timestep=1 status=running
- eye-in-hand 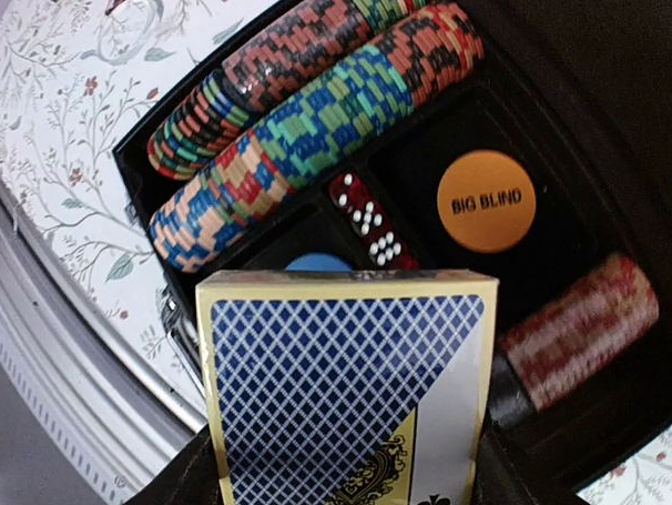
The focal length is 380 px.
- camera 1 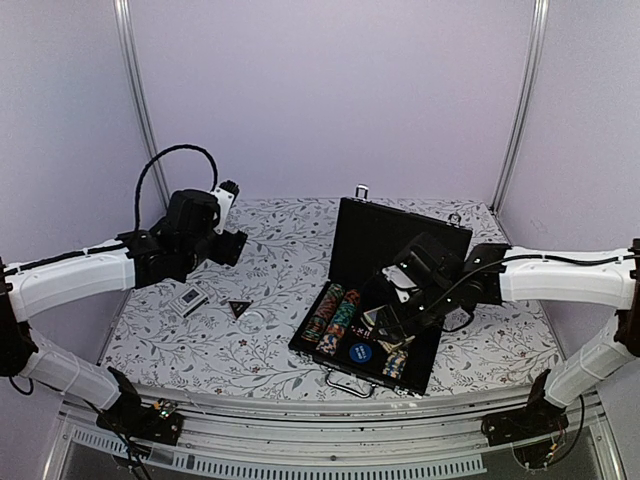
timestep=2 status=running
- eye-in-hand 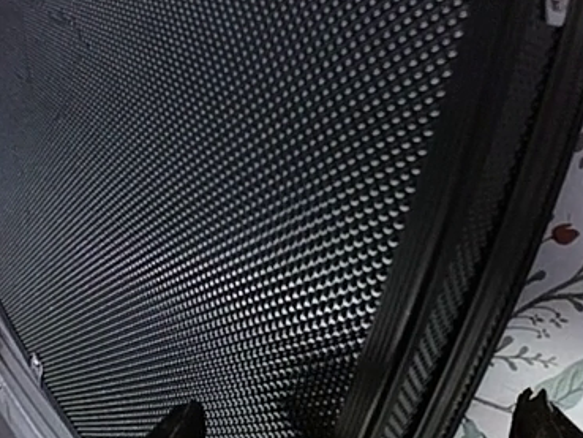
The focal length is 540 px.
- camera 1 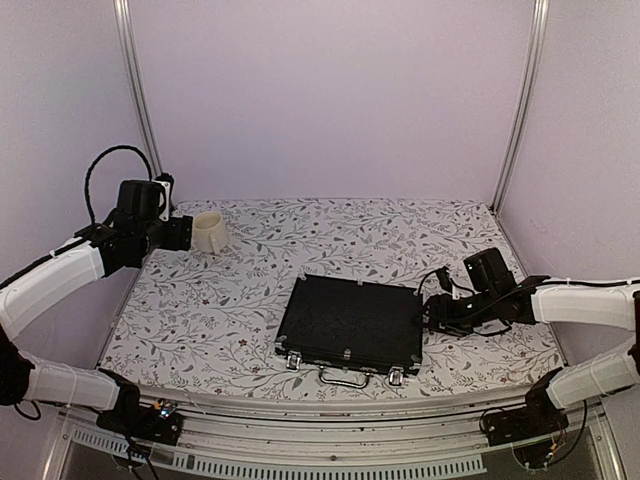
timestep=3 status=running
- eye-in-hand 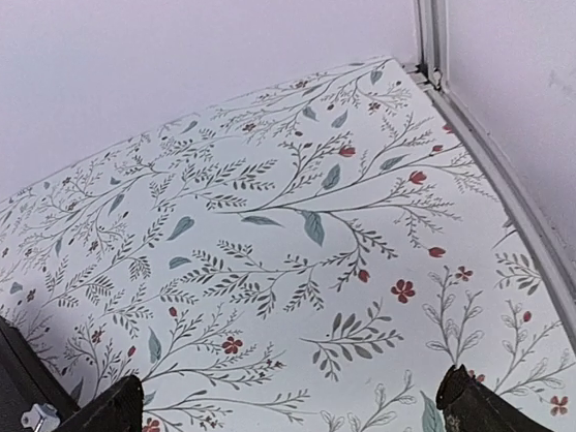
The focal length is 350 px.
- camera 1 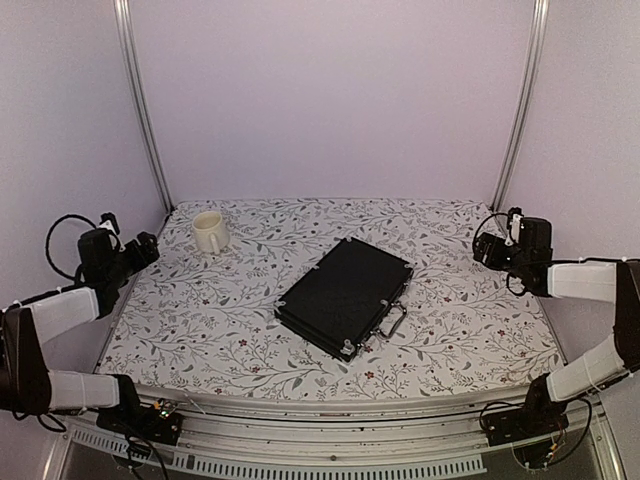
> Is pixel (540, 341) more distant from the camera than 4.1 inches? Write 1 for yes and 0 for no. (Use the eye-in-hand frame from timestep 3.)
1
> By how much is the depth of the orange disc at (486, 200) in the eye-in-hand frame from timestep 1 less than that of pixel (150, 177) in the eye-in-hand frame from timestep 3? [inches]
8.8 inches.
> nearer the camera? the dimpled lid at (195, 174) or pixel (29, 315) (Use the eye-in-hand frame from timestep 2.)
The dimpled lid at (195, 174).
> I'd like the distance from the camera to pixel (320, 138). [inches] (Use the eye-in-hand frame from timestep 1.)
About 6.1 inches.
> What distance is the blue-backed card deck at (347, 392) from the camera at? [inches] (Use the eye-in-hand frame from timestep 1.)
About 2.9 inches.
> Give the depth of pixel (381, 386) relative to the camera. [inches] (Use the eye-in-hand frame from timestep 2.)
About 3.5 inches.
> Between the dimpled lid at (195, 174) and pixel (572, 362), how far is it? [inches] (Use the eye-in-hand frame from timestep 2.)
About 4.1 inches.
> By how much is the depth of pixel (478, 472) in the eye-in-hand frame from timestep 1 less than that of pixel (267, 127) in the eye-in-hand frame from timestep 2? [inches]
1.0 inches.
